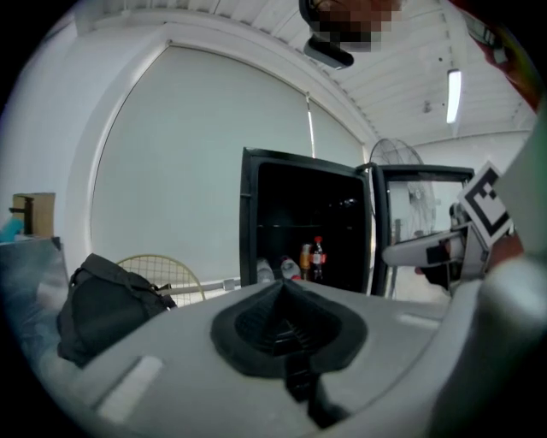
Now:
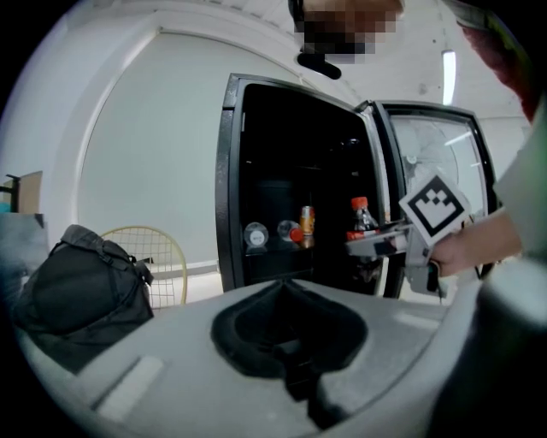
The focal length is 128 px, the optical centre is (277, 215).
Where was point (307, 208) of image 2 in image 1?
[307, 246]
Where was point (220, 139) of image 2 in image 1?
[241, 229]
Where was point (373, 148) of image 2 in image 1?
[367, 211]
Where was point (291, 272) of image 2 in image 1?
hidden
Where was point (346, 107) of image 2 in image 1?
[347, 172]
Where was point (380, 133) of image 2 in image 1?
[375, 199]
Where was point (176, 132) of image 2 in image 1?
[187, 160]
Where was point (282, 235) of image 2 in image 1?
[284, 274]
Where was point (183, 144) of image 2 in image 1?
[194, 172]
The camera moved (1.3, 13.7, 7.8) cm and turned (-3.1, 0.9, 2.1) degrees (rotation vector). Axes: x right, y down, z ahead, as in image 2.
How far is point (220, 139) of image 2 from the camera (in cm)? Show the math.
Same point in image 1: (241, 229)
Lens distortion: too large to triangulate
Depth by eye: about 17.6 cm
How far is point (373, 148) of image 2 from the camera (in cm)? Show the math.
Same point in image 1: (367, 211)
Lens distortion: too large to triangulate
Depth by eye: about 27.3 cm
